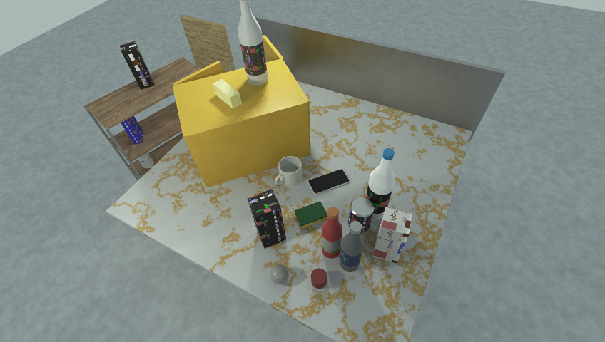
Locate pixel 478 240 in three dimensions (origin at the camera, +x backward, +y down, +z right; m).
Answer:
(-2.026, 0.437, 1.106)

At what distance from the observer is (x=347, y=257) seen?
914 mm

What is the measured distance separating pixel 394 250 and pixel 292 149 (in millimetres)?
526

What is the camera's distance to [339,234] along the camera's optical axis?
0.91 m

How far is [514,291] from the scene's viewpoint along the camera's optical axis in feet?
5.98

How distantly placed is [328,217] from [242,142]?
432 millimetres

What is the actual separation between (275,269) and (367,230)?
0.33 m

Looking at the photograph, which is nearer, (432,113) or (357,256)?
(357,256)

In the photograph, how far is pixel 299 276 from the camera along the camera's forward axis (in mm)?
983

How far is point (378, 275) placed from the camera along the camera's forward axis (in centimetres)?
97.6

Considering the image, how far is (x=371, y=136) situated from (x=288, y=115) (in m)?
0.42

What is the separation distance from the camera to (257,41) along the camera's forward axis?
104.1 cm

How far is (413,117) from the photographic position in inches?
55.44

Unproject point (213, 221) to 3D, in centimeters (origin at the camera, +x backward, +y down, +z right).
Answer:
(-112.0, 17.5, -30.9)

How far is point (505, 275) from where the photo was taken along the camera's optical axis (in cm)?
188.1

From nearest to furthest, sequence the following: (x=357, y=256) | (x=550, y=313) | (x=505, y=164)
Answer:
(x=357, y=256)
(x=550, y=313)
(x=505, y=164)

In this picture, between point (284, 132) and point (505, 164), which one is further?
point (505, 164)
